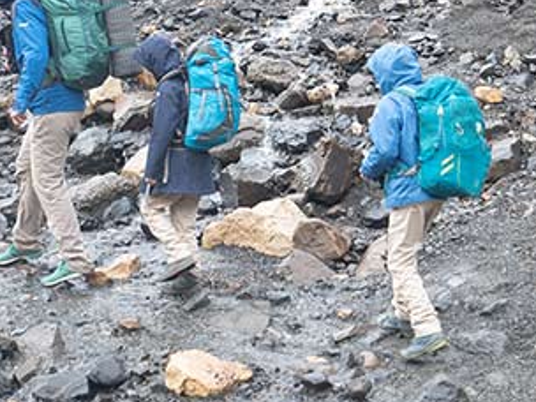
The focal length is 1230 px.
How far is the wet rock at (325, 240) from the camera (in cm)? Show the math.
Opposite edges: (295, 228), (348, 251)
Physical span ≈ 35.5 cm
Span in the image = √((348 - 295)² + (251 - 228)²) = 58 px
Depth = focal length × physical span / span in the image = 1230 × 35.5 / 58 = 752.8 cm
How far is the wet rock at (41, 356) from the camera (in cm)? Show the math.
Opposite edges: (56, 324), (20, 383)
Physical span ≈ 35.7 cm
Span in the image = √((56 - 20)² + (383 - 324)²) = 69 px
Depth = focal length × physical span / span in the image = 1230 × 35.7 / 69 = 636.4 cm
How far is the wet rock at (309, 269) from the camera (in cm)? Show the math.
Opposite edges: (277, 272), (335, 272)
Physical span ≈ 34.3 cm
Span in the image = 335 - 277 = 58 px
Depth = focal length × physical span / span in the image = 1230 × 34.3 / 58 = 727.4 cm
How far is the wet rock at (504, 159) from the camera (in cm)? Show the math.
Opposite edges: (503, 137), (503, 177)
Physical span ≈ 27.0 cm
Span in the image = 177 - 137 = 40 px
Depth = focal length × physical span / span in the image = 1230 × 27.0 / 40 = 830.2 cm
